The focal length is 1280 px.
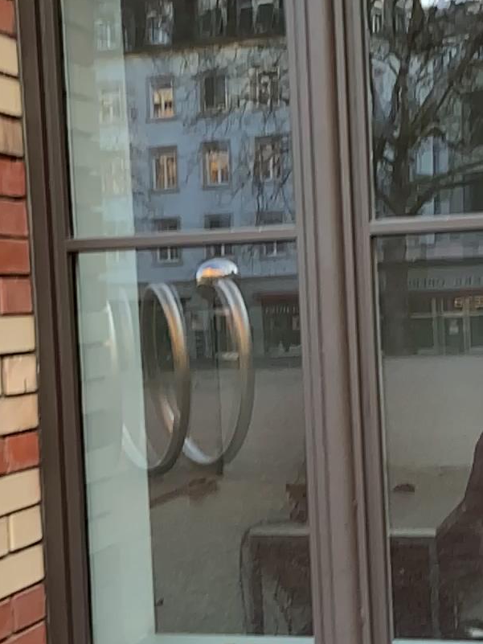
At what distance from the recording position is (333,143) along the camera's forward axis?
2158mm

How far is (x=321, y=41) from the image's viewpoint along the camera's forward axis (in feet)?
7.06

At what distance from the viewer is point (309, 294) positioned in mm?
2196

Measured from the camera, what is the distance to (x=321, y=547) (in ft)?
7.16

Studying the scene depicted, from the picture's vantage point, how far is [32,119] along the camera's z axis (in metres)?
2.36

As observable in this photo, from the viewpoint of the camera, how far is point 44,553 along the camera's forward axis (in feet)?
7.68

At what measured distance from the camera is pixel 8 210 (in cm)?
221

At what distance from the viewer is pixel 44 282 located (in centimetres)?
239
